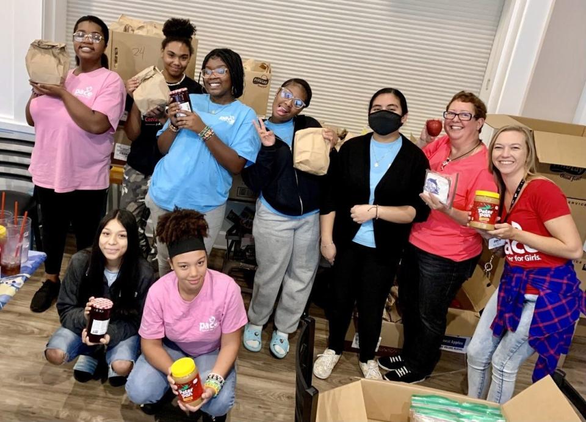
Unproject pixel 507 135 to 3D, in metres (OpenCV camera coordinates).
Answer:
(0.86, -0.30, 1.90)

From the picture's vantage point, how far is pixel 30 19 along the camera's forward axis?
3.22 meters

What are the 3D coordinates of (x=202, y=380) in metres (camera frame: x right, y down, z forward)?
(-0.38, 0.70, 1.98)

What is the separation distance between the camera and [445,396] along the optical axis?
1.68 meters

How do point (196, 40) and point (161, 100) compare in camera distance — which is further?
point (196, 40)

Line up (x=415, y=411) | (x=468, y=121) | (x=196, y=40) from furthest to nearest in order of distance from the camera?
(x=196, y=40)
(x=468, y=121)
(x=415, y=411)

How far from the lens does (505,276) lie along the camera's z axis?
2.04 metres

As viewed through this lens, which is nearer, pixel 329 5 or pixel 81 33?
pixel 81 33

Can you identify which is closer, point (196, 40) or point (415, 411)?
point (415, 411)

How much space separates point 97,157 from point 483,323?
6.90ft

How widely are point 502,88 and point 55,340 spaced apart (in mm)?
3130

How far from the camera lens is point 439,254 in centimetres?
226

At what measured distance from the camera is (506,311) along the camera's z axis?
6.48 ft

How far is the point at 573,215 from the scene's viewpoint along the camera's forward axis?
2660mm

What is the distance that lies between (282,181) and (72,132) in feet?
3.62

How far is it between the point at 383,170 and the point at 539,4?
1863mm

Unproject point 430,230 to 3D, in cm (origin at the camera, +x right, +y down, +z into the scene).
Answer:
(66, 9, 229)

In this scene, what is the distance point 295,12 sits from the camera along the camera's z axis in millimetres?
3420

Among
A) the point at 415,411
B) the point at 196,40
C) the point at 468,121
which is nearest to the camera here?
the point at 415,411

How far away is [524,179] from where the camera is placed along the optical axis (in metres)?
1.92

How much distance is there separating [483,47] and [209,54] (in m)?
2.24

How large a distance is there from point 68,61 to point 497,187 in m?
2.12

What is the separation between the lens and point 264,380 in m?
2.48
